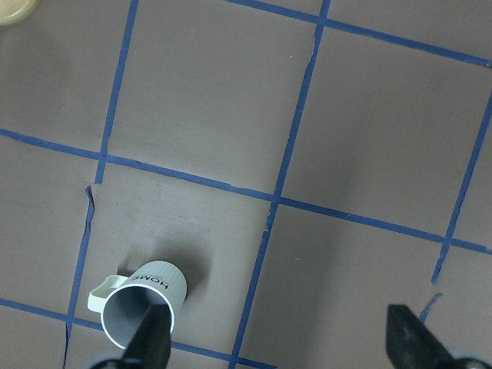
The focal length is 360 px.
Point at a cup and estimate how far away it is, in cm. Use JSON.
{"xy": [121, 300], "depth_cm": 45.2}
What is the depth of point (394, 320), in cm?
13.8
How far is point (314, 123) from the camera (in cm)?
47.8
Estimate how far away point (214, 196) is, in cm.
49.1
